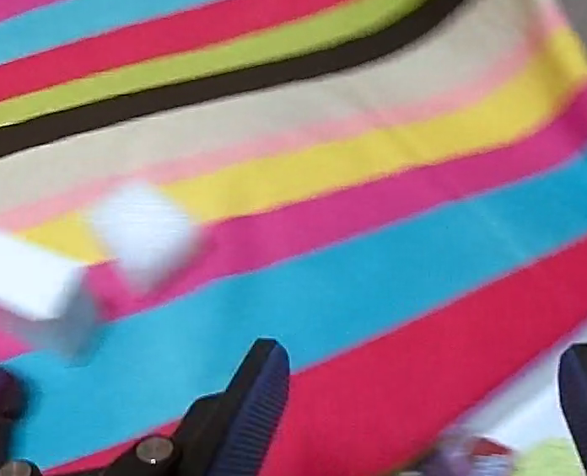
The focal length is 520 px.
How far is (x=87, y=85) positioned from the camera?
399 millimetres

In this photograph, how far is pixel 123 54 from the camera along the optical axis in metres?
0.426

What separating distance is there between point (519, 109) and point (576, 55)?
0.221ft

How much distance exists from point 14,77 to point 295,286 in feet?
1.055

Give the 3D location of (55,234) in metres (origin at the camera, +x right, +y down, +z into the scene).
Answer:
(-0.150, -0.001, 0.301)

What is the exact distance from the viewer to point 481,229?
31.4cm

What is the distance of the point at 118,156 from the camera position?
34.7cm

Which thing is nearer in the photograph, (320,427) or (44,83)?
(320,427)

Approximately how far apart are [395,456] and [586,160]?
264 millimetres

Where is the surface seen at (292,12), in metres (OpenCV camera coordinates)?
(-0.009, -0.213, 0.467)

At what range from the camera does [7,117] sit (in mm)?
370

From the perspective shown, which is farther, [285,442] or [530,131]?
[530,131]

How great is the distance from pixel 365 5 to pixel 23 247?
36.8 centimetres

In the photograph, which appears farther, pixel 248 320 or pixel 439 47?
pixel 439 47

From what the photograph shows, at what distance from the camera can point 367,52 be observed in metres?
0.436

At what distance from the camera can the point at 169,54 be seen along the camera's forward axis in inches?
16.93

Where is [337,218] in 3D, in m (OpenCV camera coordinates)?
(0.026, -0.012, 0.312)

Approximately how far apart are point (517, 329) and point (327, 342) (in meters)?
0.113

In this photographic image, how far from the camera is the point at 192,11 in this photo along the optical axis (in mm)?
462

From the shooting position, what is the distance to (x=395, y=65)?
1.399 ft

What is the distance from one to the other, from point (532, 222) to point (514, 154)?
70mm
